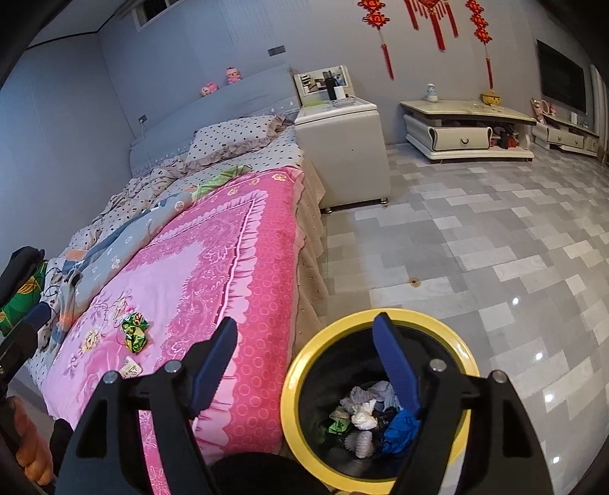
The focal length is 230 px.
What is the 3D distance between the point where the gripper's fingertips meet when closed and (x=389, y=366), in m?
0.054

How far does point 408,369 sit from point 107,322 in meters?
0.735

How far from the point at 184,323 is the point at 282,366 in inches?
7.60

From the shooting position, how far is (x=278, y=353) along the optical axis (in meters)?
0.336

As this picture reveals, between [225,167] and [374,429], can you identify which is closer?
[374,429]

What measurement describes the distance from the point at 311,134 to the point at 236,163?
21.82 inches

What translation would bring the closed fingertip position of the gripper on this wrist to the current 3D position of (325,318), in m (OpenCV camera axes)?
(0.082, 0.195, 0.765)

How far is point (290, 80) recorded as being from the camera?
154.3cm

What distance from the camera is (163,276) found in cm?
53.1

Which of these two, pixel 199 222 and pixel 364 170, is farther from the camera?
pixel 364 170

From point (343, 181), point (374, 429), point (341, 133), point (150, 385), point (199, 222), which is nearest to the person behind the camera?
point (150, 385)

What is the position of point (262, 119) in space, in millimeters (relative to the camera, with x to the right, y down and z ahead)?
(-321, -1061, 1528)

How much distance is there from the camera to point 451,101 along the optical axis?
1560mm

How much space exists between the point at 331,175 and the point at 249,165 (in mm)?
456

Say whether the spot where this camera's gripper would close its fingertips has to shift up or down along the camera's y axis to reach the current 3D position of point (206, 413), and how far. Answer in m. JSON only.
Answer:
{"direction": "down", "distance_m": 0.156}

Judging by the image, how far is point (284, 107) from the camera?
1618 millimetres

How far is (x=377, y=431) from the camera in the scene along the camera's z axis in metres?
0.347

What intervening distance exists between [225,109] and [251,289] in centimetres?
199.6

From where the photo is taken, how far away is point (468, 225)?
1.010 meters

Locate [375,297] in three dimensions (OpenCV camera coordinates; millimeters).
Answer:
(283, 151, 899)

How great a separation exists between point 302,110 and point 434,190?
1051mm

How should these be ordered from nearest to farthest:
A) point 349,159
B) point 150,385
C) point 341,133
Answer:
point 150,385 < point 341,133 < point 349,159

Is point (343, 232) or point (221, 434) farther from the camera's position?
point (343, 232)

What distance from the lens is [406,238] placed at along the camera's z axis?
1081mm

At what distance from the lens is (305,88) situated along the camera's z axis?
1.608 meters

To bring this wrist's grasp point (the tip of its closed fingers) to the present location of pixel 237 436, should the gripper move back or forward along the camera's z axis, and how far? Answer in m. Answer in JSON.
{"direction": "forward", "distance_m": 0.090}

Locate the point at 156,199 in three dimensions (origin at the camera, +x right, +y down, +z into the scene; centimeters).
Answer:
(-108.5, -44.1, 143.2)
